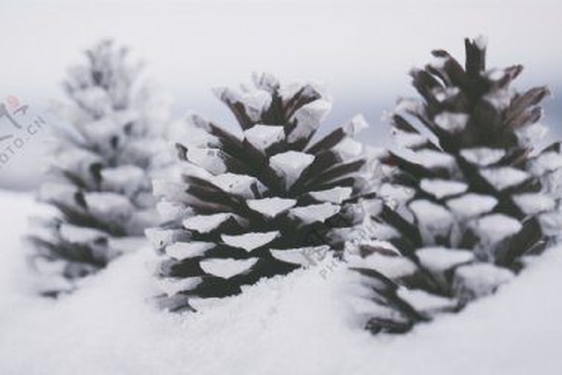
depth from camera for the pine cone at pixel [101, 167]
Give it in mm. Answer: 342 millimeters
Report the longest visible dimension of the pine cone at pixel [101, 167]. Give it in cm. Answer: 8.0 centimeters
